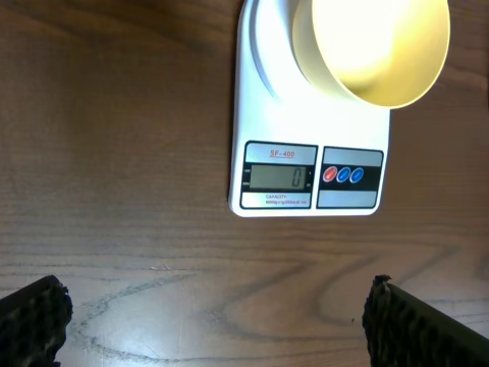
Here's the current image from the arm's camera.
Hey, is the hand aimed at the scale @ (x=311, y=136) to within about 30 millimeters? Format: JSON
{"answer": false}

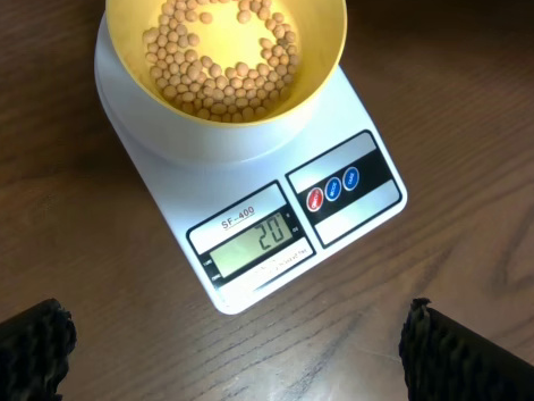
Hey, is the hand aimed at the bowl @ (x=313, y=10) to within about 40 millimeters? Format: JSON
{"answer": false}

